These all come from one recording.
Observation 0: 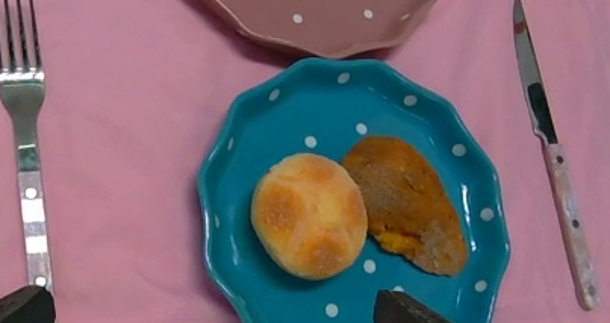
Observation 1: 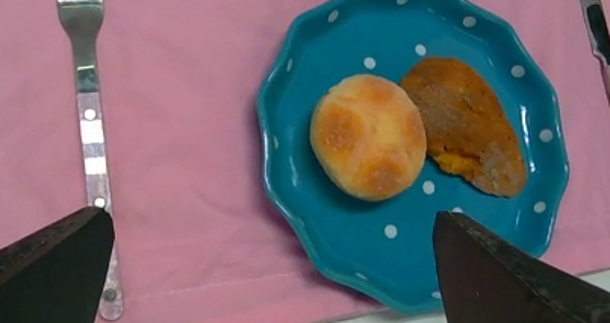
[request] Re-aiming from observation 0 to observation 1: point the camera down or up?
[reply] Down.
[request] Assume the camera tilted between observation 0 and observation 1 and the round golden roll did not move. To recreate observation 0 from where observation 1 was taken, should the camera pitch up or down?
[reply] Up.
